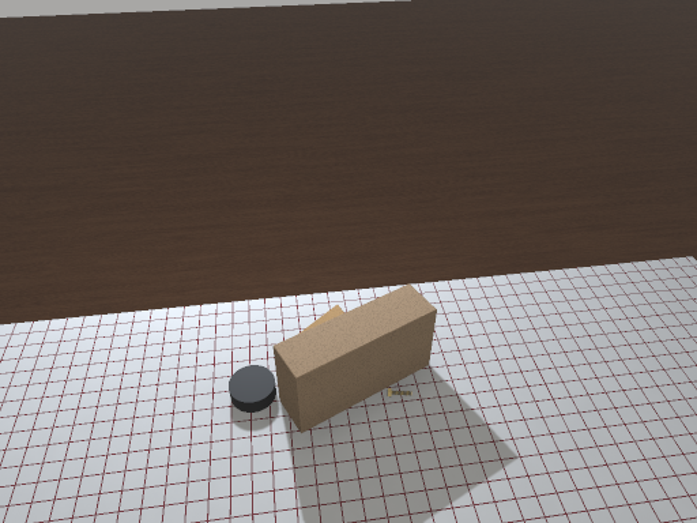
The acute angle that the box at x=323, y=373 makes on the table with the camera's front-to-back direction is 57°.
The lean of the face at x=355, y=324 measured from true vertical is 90°.
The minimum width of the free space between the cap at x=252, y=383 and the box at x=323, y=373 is 0.3 inches.
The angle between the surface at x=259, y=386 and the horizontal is 0°.
